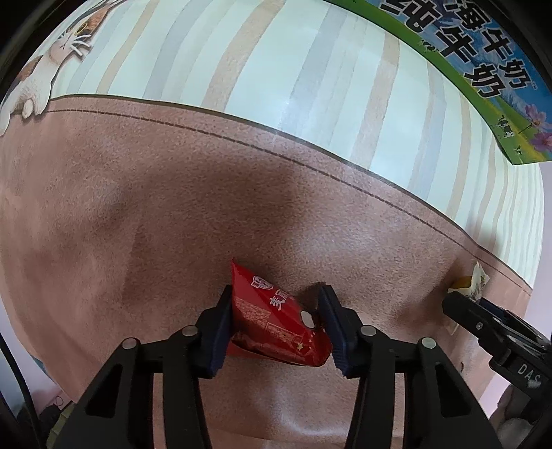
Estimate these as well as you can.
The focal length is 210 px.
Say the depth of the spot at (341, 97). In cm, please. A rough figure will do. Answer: 9 cm from the camera.
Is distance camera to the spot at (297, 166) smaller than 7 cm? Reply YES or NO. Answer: NO
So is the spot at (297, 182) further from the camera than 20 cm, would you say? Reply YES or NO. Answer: NO
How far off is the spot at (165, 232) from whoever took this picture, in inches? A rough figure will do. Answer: The camera is 4 in from the spot at (165, 232).
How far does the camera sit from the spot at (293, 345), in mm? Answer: Maybe 86 mm.
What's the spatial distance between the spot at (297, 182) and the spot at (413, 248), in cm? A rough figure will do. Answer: About 8 cm.
